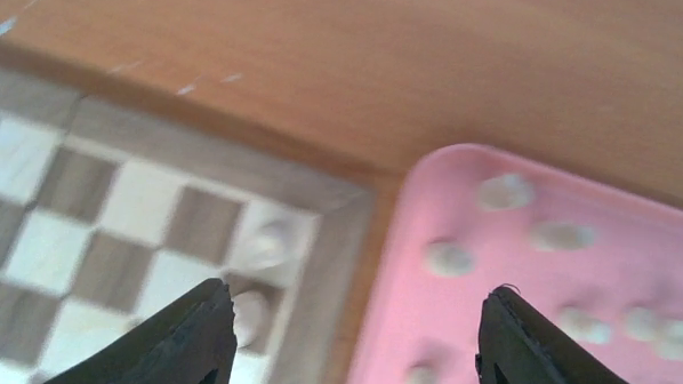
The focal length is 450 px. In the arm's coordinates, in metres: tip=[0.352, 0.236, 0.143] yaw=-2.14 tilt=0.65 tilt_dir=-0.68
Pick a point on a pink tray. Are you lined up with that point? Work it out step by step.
Pink tray: pixel (655, 257)
Where the gripper would land if it went straight down: (342, 273)
Error right in the image ≈ 0.169 m
Error up in the image ≈ 0.008 m
Image right, in the arm's axes = (cos(yaw), sin(yaw)) = (cos(-2.14), sin(-2.14)) = (-0.539, -0.842)
Image up, in the arm's axes = (-sin(yaw), cos(yaw)) = (0.842, -0.539)
Move = error right × image right + error up × image up = 0.169 × (-0.539, -0.842) + 0.008 × (0.842, -0.539) = (-0.084, -0.147) m
New position = tip + move = (0.352, 0.236) + (-0.084, -0.147) = (0.268, 0.089) m
Length of the move = √((-0.084)² + (-0.147)²) = 0.169 m
Lined up (within 0.02 m)? 0.169 ≥ 0.02, so no
